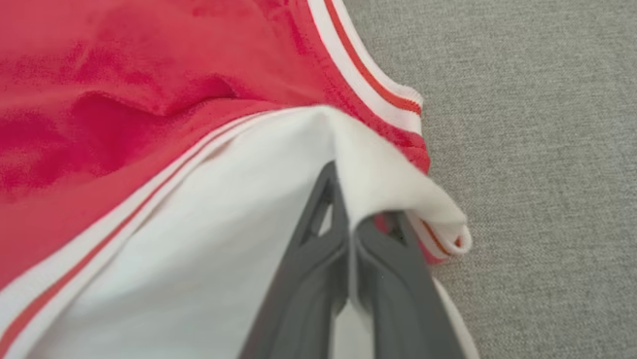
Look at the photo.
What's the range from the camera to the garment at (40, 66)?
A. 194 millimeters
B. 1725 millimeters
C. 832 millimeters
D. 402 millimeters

A

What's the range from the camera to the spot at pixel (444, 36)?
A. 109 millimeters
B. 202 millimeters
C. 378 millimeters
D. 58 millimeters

B

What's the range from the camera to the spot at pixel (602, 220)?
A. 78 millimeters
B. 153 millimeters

B

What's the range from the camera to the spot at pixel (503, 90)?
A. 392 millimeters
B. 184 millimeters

B

